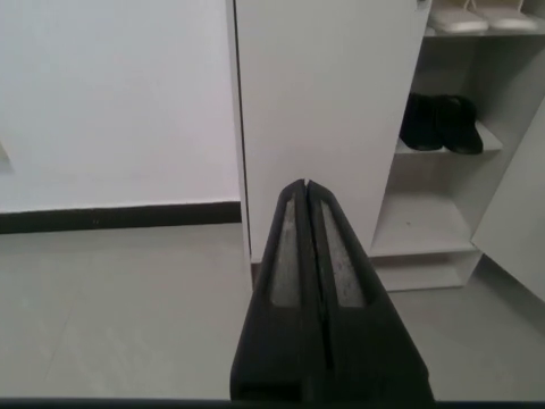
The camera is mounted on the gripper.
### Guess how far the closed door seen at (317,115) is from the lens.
561 millimetres.

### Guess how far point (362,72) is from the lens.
526 millimetres.

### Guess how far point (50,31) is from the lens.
723 millimetres.

